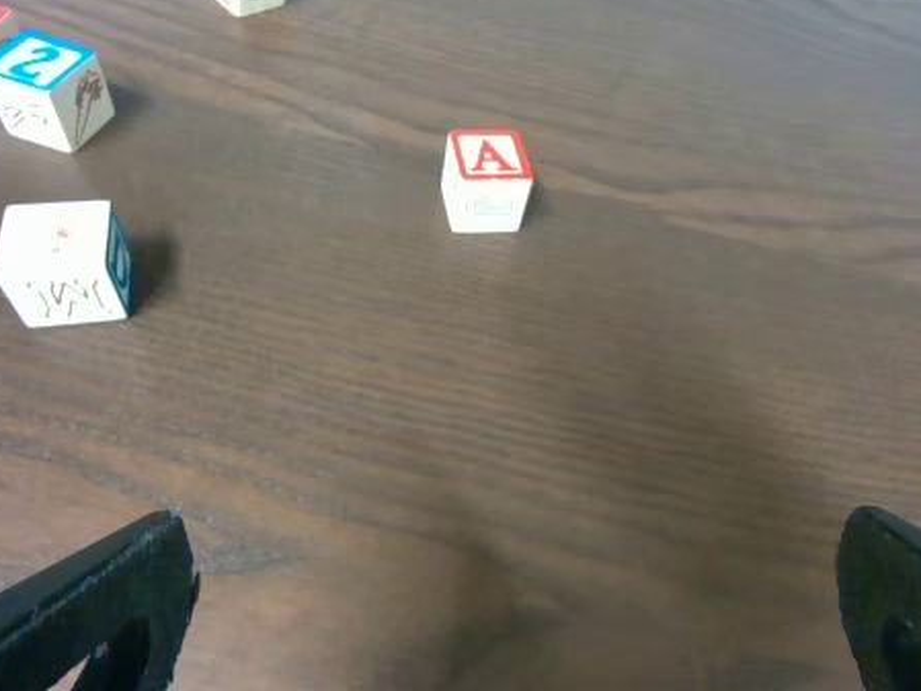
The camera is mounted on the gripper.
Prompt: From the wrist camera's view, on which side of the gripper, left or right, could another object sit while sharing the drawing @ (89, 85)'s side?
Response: Left

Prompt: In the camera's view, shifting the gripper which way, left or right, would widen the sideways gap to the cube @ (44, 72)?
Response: Right

